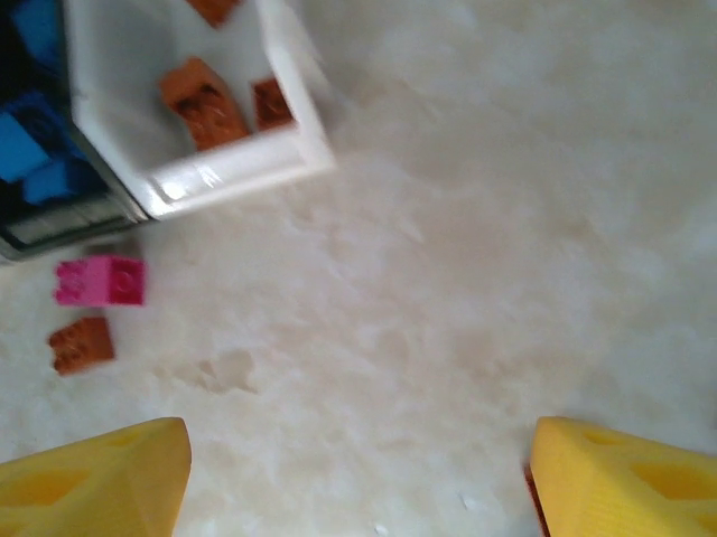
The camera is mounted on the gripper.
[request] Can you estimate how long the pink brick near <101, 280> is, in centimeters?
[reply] 5.8 cm
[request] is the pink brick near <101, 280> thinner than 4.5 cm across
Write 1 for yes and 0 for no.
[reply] 1
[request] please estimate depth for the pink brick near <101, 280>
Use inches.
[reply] 10.8 in
